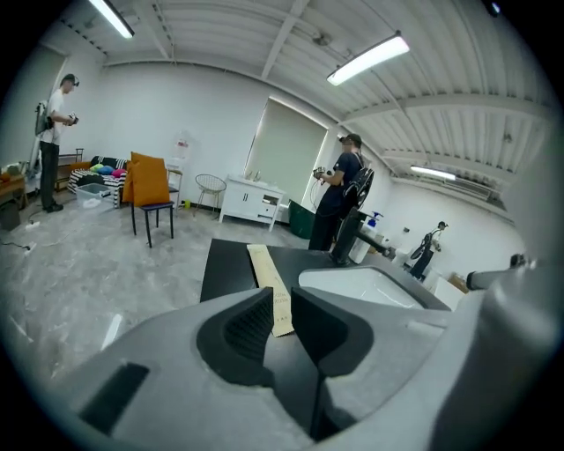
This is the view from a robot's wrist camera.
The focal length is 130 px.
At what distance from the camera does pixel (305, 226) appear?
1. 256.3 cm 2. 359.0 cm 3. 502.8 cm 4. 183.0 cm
1. 256.3 cm
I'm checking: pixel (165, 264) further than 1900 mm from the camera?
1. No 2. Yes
1. No
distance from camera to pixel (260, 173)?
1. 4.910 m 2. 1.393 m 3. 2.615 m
3. 2.615 m
